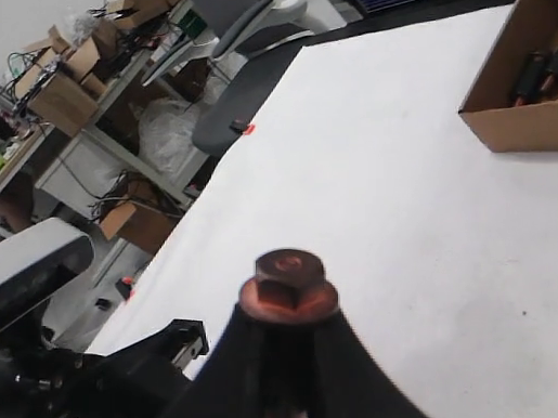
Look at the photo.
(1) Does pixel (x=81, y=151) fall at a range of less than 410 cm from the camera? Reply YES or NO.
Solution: YES.
